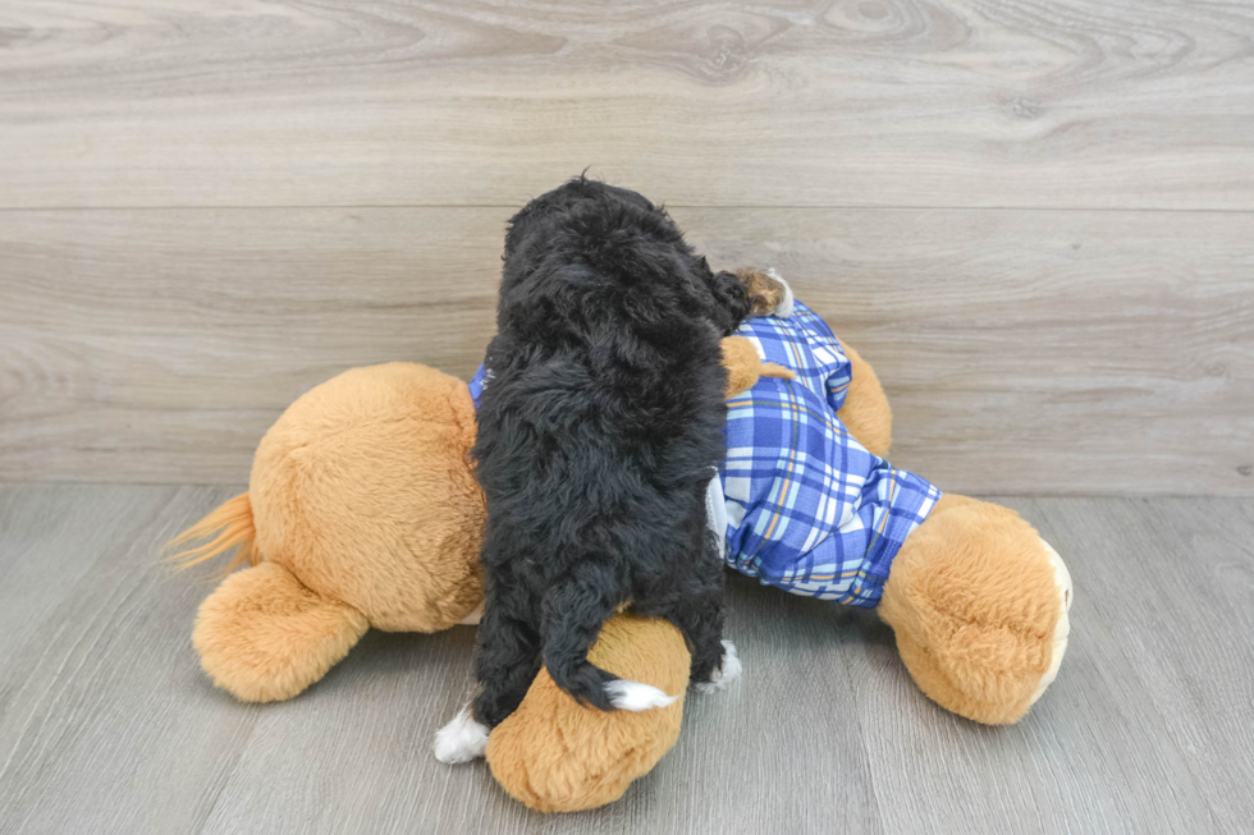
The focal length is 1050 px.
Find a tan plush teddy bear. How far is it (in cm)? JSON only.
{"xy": [419, 541], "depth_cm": 57.6}
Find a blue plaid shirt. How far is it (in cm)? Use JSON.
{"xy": [808, 475], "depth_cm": 58.4}
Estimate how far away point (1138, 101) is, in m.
0.662
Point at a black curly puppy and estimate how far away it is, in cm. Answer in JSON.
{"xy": [599, 449], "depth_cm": 49.2}
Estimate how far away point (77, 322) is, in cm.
74.4
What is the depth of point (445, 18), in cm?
64.8
